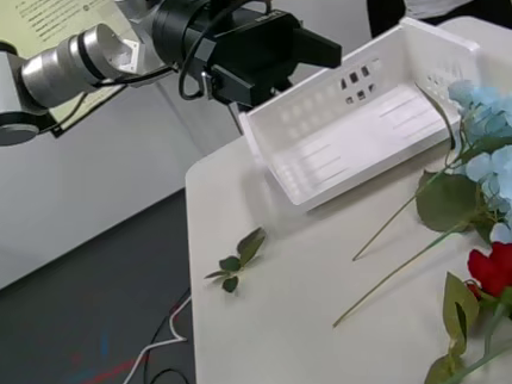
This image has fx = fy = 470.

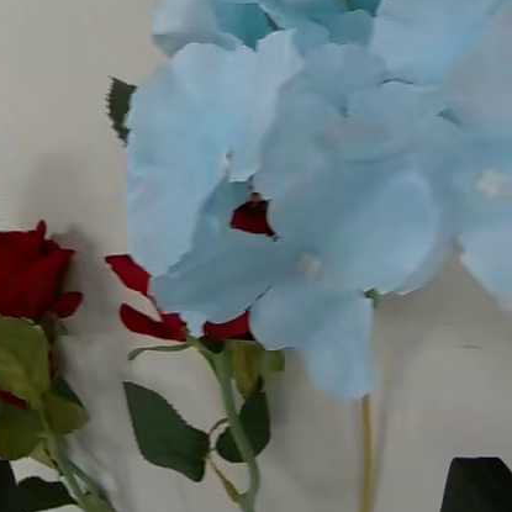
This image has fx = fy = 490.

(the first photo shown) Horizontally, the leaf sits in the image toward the right.
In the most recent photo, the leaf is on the left.
